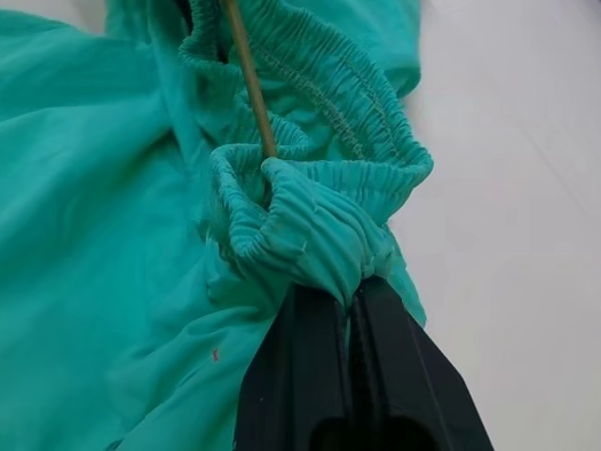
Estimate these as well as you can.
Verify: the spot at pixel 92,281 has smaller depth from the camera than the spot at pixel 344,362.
no
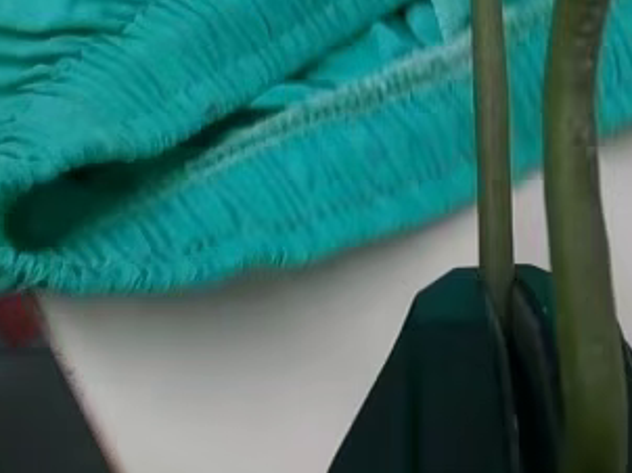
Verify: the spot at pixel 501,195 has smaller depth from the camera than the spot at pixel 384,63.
yes
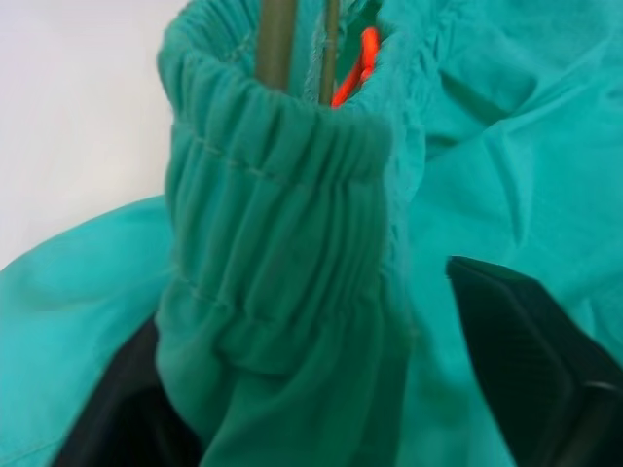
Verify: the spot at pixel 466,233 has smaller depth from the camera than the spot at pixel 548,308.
no
